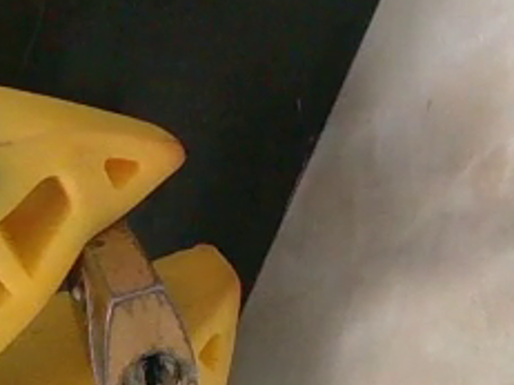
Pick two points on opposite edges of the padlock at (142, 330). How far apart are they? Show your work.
Actual size ≈ 1.3 cm
Opposite edges: (89, 350), (181, 316)
Size in the image = √((181 − 89)² + (350 − 316)²) = 98 px
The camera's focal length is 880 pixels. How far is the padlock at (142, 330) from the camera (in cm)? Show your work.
Distance = focal length × actual size ÷ size in the image = 880 × 1.3 ÷ 98 = 11.7 cm
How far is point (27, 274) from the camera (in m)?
0.119
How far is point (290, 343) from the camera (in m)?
0.196
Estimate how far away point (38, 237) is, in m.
0.122
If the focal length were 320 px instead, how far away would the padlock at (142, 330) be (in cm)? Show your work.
Distance = focal length × actual size ÷ size in the image = 320 × 1.3 ÷ 98 = 4.2 cm
